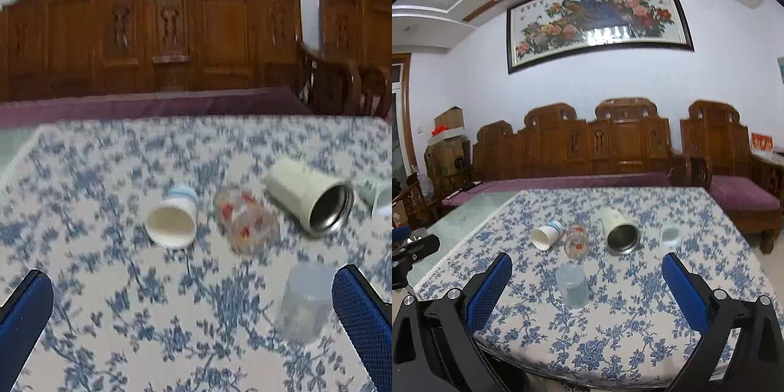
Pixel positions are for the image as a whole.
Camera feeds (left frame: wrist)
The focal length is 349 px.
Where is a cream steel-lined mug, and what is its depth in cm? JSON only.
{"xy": [310, 196], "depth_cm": 46.8}
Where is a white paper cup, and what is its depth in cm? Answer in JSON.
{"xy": [173, 217], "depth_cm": 47.4}
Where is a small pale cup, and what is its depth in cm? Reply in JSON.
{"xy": [384, 195], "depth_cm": 52.6}
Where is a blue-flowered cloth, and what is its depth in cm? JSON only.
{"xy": [194, 381], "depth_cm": 30.6}
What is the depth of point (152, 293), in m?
0.414
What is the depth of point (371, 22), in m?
1.441
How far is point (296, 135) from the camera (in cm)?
83.1
